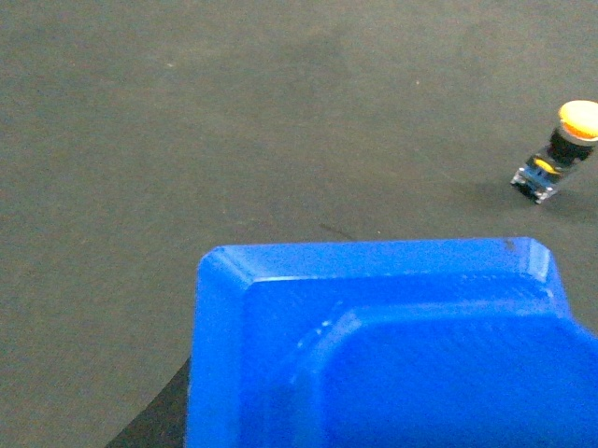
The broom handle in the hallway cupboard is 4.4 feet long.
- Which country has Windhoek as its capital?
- Namibia
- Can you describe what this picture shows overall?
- A large, shiny blue plastic object fills the lower part of the view, very close to the camera. Behind it is a dull, dark grey-brown surface that is mostly empty. A small item lies near the right edge.
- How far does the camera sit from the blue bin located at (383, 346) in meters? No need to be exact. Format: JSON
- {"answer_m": 0.06}
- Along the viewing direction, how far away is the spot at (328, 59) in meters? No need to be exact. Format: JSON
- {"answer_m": 0.48}
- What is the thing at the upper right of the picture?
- A small dark cylinder with a bright rounded end.
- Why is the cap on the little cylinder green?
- It isn't green; it's yellow-orange.
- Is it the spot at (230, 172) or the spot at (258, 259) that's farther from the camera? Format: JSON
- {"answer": "spot at (230, 172)"}
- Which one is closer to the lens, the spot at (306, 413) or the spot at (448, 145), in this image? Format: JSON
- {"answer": "spot at (306, 413)"}
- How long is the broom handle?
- 4.4 feet
